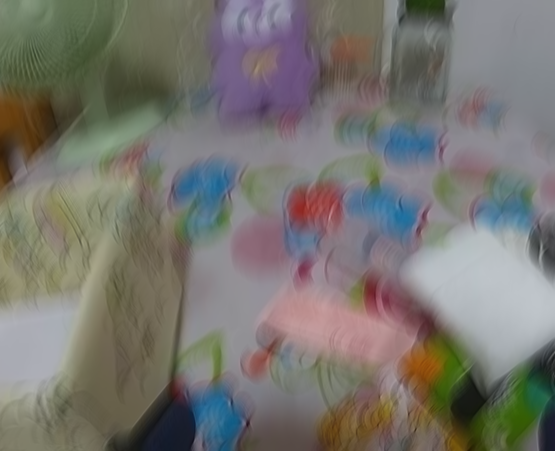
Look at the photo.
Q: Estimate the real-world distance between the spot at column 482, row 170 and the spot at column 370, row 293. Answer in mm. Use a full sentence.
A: In the real scene, the spot at column 482, row 170 and the spot at column 370, row 293 are separated by 212mm, point to point.
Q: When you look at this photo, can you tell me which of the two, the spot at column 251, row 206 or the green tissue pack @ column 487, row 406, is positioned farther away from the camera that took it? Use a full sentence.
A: Seen from the camera, of the spot at column 251, row 206 and the green tissue pack @ column 487, row 406 the further one is the spot at column 251, row 206.
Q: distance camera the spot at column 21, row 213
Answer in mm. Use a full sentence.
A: From the lens, the spot at column 21, row 213 is about 236mm away.
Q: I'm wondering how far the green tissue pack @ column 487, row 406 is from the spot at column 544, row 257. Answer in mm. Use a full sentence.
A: As the crow flies, the spot at column 544, row 257 to the green tissue pack @ column 487, row 406 is 124mm.
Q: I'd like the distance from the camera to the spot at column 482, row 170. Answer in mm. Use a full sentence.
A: The depth of the spot at column 482, row 170 is 380mm.
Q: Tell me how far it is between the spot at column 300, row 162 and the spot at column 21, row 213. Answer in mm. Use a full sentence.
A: Between the spot at column 300, row 162 and the spot at column 21, row 213, the distance is 272mm.
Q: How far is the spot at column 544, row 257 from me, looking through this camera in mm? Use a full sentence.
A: Seen from the camera, the spot at column 544, row 257 lies at a depth of 230mm.
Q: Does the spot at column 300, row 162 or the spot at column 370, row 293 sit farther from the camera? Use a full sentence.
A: Depth comparison of the spot at column 300, row 162 and the spot at column 370, row 293: the farther is the spot at column 300, row 162.
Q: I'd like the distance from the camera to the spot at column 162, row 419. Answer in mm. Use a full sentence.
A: The estimated depth of the spot at column 162, row 419 from the camera is 94mm.
